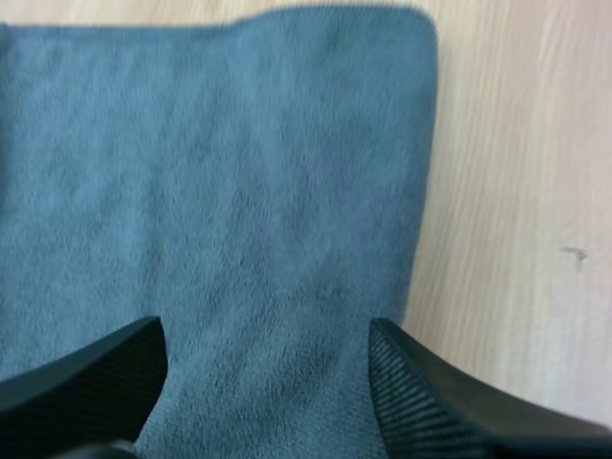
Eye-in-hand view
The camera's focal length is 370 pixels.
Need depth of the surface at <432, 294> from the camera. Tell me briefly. About 17.8 cm from the camera.
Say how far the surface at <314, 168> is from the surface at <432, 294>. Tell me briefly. Estimated: 9.3 cm.
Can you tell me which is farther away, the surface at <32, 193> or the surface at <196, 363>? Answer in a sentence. The surface at <32, 193> lies farther out.
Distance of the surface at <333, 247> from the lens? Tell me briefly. Somewhere near 19.5 cm.
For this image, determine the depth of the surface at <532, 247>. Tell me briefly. 17.3 cm.
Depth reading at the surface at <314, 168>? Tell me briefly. Somewhere near 21.1 cm.
